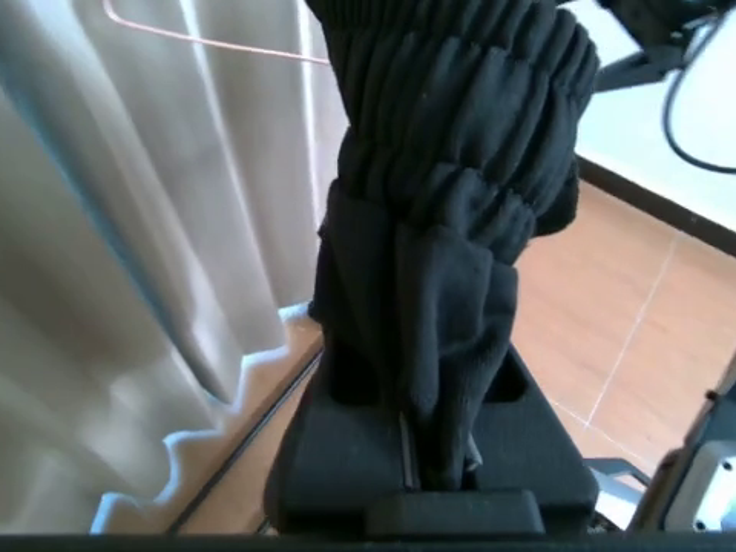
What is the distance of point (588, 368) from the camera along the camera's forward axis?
141.9cm

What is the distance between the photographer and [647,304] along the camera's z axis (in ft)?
5.050

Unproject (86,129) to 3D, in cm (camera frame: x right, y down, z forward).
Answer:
(-32.2, -16.8, 56.8)

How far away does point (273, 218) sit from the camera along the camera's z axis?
1019 millimetres

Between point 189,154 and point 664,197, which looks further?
point 664,197

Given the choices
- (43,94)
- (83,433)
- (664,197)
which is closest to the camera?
(43,94)

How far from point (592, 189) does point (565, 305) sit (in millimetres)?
537

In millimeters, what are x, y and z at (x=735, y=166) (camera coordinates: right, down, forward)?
(1085, -324, 1453)

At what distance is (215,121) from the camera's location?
72.9cm

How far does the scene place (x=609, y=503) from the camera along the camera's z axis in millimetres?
955

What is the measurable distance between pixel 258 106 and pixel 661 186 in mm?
1460

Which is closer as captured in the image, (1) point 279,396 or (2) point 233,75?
(2) point 233,75

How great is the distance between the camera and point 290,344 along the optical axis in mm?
1419

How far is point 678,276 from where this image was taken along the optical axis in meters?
1.599

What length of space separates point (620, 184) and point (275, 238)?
129.3cm

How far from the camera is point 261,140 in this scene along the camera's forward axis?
828 mm

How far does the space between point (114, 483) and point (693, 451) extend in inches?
41.00

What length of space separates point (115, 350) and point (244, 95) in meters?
0.468

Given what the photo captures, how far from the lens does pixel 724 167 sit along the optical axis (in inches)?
57.53

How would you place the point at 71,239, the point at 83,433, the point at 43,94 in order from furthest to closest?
the point at 83,433 > the point at 71,239 > the point at 43,94

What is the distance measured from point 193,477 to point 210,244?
0.654 metres

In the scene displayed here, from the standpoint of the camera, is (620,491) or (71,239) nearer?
(71,239)

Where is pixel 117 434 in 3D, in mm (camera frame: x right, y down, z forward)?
(-478, 304, 947)
